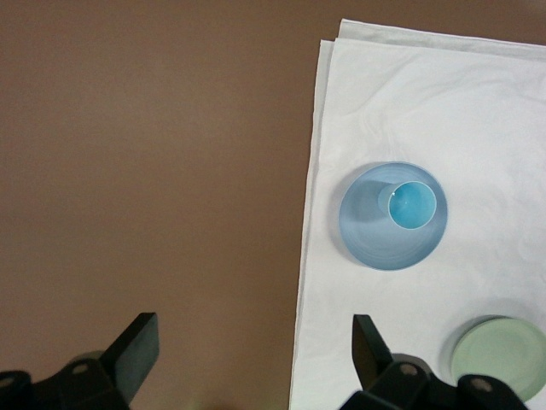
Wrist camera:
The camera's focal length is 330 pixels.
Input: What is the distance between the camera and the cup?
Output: 0.556 m.
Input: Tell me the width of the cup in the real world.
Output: 0.090 m.
